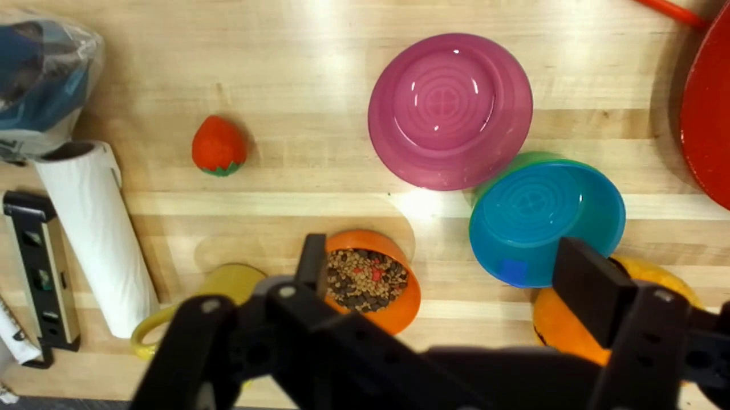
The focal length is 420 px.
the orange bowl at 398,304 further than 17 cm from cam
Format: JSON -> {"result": true}
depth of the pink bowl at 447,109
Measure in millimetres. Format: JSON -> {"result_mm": 346}
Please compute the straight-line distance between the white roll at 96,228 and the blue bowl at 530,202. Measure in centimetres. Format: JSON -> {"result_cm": 40.1}
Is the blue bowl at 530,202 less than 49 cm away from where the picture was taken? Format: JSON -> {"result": true}
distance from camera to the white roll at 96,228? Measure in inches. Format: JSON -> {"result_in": 15.3}
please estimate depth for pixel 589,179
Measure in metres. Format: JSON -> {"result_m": 0.345}
